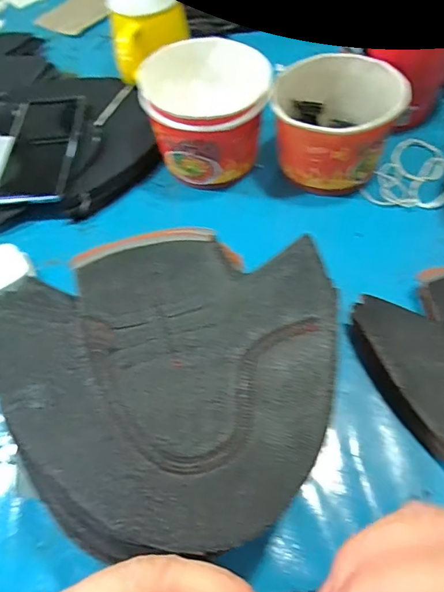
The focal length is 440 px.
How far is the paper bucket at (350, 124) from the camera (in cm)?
42.7
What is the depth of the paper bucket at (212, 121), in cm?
43.3
